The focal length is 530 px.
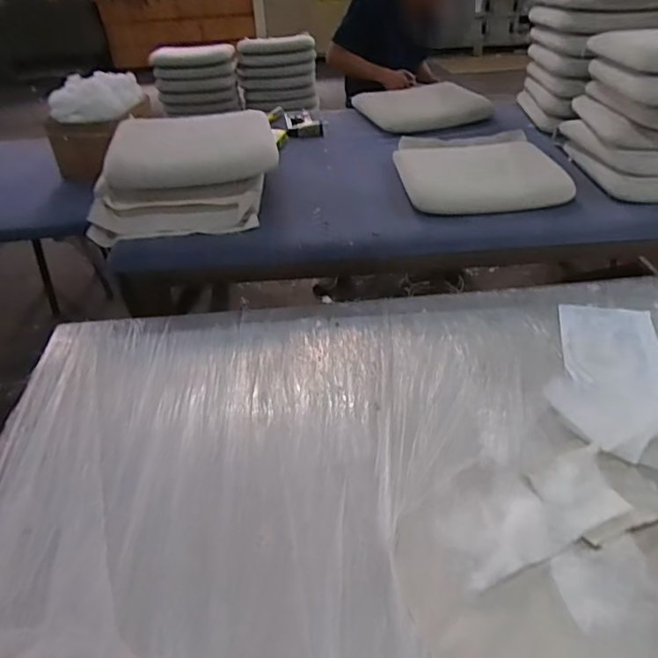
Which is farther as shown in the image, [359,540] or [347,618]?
[359,540]

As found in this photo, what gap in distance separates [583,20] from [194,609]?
1.868 metres

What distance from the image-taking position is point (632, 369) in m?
1.129

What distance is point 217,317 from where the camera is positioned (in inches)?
52.39

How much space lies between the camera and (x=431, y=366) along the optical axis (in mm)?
1186

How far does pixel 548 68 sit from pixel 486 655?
1723mm

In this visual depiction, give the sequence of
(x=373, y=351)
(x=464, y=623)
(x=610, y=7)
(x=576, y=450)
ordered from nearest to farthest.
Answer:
(x=464, y=623), (x=576, y=450), (x=373, y=351), (x=610, y=7)

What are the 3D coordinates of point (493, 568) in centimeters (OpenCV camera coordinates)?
(25.3, 36.9, 81.2)

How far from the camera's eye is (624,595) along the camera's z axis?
2.531 feet

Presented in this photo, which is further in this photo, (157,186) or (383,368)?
(157,186)

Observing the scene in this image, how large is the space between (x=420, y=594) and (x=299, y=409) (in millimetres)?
430

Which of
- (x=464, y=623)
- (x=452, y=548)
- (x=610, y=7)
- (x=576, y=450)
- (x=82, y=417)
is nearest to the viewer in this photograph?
(x=464, y=623)

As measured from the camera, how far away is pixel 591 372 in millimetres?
1129

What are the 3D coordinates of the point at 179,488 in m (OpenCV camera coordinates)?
(-0.278, 0.298, 0.984)

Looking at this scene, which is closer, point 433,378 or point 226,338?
point 433,378

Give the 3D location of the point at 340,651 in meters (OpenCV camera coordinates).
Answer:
(0.017, 0.460, 0.752)

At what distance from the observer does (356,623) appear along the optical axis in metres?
0.780

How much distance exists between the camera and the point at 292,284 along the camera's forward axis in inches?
97.90

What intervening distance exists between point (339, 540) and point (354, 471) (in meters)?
0.137

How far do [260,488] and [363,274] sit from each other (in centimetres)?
162.5

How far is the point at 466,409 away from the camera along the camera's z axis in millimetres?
1074

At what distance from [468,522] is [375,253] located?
2.250ft

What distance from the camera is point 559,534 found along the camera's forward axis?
84.0cm
